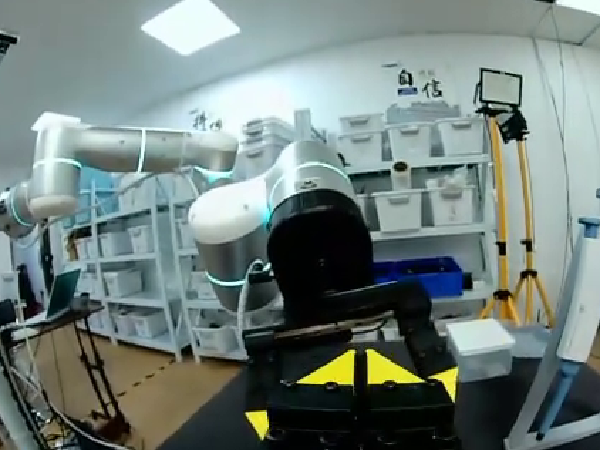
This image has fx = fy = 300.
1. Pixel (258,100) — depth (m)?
Around 2.61 m
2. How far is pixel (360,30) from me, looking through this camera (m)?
Around 2.11 m
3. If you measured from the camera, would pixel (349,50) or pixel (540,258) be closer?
Pixel (540,258)
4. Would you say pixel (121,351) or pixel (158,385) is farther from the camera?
Pixel (121,351)
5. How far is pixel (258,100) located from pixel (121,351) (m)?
Around 2.86 m
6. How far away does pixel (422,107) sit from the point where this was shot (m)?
Around 2.10 m
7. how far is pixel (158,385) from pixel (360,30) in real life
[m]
Around 3.23 m
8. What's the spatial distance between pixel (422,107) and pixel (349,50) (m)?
Around 0.85 m
